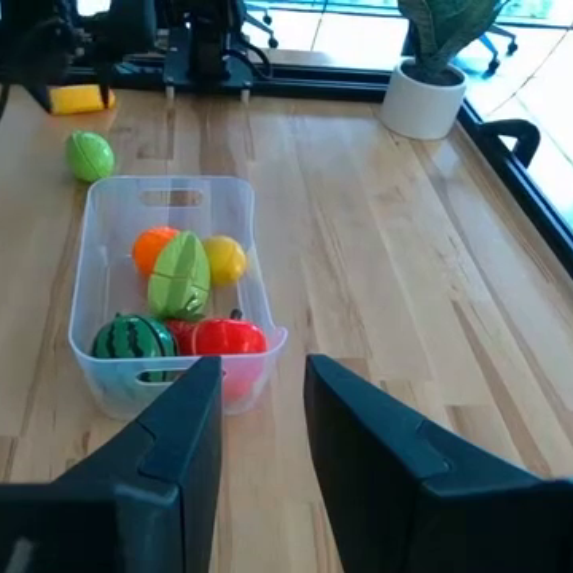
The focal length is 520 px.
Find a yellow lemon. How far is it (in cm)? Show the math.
Position in the image: (228, 260)
Endpoints: (221, 236), (231, 282)
Size in pixels = sqrt((231 - 221)^2 + (282 - 236)^2) = 47 px
True size: about 3.9 cm
Distance from the camera = focal length * true size / size in pixels = 520 * 3.9 / 47 = 43.1 cm
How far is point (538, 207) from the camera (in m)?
0.57
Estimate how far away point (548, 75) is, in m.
2.90
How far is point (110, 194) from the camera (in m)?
0.44
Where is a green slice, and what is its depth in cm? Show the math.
Position in the image: (182, 277)
Endpoints: (153, 275), (209, 275)
Size in pixels = 209 - 153 = 56 px
True size: about 4.2 cm
Distance from the camera = focal length * true size / size in pixels = 520 * 4.2 / 56 = 39.0 cm
